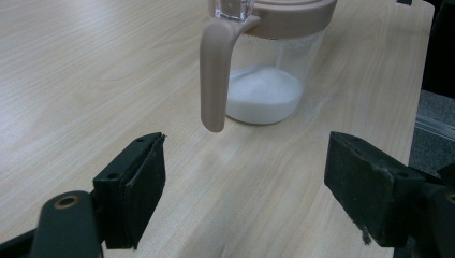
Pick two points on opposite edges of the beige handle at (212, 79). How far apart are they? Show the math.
Real size ≈ 5.9 cm
Opposite edges: (200, 116), (233, 21)
Size in the image = √((233 − 200)² + (116 − 21)²) = 101 px
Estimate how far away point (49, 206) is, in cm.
6.1
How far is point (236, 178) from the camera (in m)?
0.159
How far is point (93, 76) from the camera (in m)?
0.224
